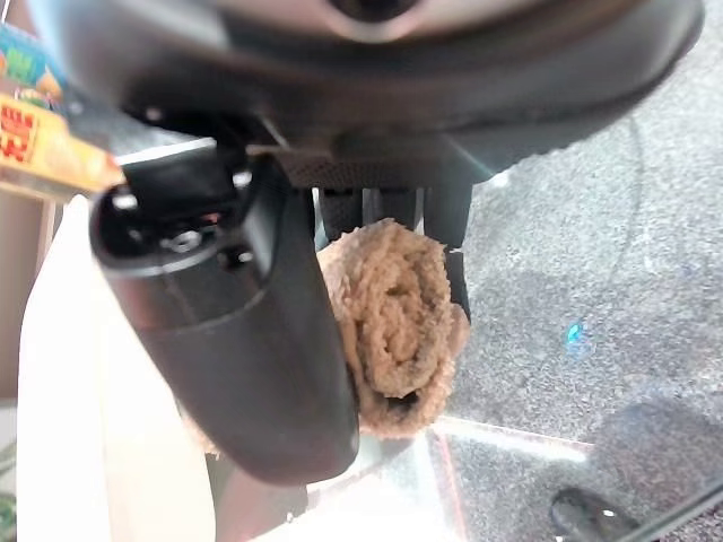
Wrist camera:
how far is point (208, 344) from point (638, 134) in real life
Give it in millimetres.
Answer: ~573 mm
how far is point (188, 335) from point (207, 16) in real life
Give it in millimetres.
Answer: ~48 mm
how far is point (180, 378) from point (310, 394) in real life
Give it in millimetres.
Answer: ~26 mm
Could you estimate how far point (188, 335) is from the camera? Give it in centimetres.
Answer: It's 6.0 cm away.
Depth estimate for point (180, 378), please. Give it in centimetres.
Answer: Close to 6.6 cm.
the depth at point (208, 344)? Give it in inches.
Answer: Close to 2.4 in.
